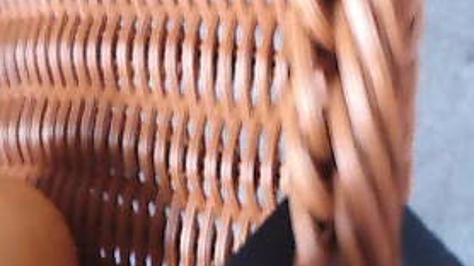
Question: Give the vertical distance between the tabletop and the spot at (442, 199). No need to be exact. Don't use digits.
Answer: zero millimetres

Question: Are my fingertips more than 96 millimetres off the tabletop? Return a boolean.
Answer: true

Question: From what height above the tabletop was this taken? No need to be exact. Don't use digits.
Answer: three hundred three millimetres

